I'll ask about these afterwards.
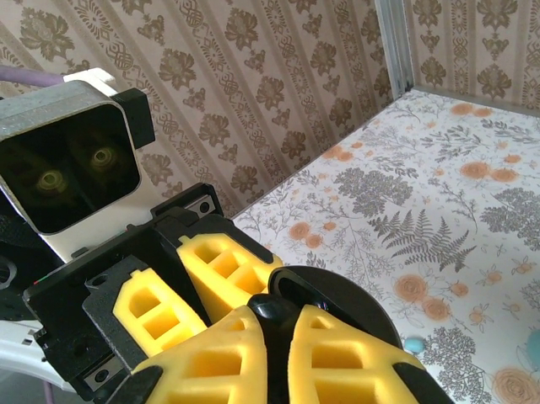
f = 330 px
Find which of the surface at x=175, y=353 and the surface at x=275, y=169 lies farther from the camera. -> The surface at x=275, y=169
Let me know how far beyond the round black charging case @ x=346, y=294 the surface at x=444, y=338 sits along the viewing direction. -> Approx. 0.288m
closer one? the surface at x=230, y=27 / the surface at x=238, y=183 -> The surface at x=230, y=27
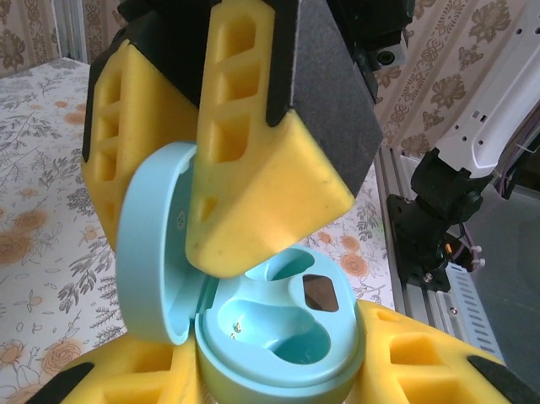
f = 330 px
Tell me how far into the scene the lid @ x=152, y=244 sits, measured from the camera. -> Approx. 0.057m
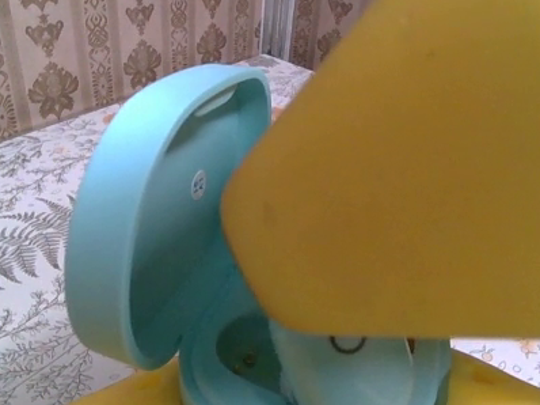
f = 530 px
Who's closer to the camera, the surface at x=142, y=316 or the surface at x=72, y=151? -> The surface at x=142, y=316
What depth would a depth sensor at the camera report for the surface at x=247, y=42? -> Approx. 0.931m
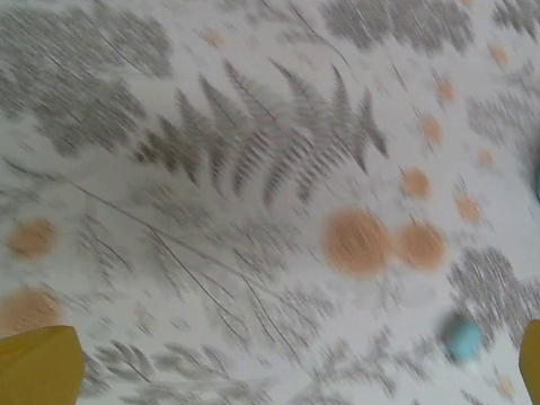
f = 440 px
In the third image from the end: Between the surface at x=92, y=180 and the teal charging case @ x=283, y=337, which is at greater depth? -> The surface at x=92, y=180
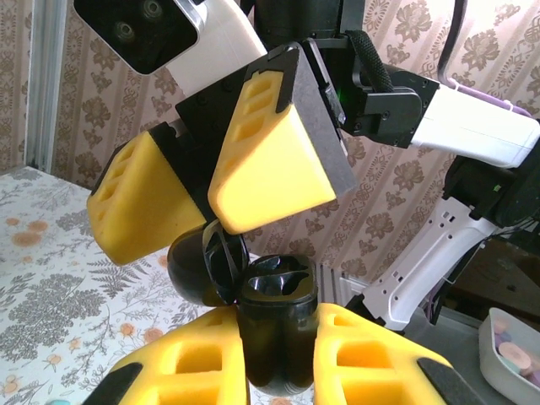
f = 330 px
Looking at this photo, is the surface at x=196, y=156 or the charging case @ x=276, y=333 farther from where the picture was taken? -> The surface at x=196, y=156
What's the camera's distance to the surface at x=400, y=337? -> Approx. 0.069m
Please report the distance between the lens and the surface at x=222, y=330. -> Approx. 0.073m
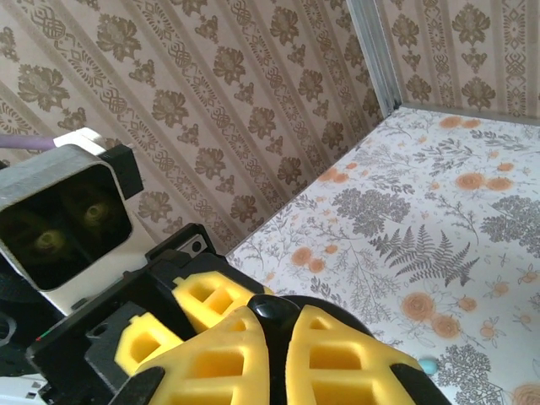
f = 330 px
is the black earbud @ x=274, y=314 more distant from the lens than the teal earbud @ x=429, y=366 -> No
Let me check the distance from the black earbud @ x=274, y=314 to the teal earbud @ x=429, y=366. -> Approx. 0.374m
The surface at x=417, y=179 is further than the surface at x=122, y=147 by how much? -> Approx. 0.448m
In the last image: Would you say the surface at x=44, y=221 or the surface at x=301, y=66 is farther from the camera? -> The surface at x=301, y=66
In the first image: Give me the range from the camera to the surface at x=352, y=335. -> Approx. 0.074m
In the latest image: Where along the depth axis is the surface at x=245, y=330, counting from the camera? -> Approx. 0.079m
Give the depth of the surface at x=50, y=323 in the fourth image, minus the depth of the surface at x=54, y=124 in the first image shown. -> 0.124m
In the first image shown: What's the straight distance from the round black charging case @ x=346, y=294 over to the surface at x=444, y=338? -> Approx. 0.365m
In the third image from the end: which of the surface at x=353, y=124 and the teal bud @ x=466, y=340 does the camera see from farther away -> The surface at x=353, y=124
